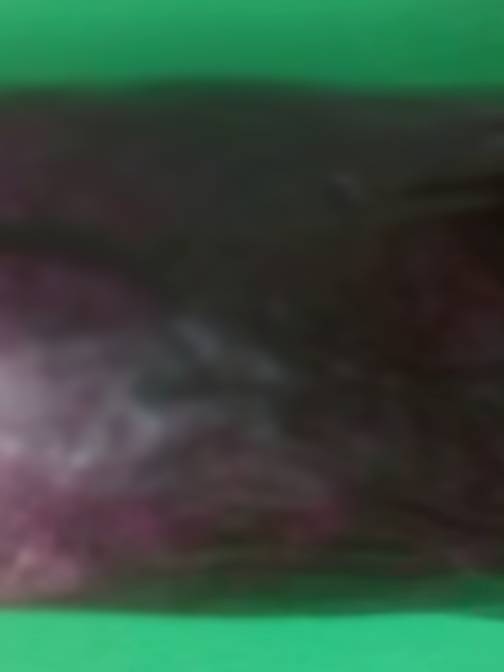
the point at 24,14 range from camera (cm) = 22.9
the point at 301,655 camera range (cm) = 22.0
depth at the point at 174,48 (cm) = 23.1
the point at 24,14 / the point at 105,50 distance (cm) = 1.6
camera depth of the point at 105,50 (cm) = 22.9
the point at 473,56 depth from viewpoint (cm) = 24.1
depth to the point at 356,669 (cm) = 22.2
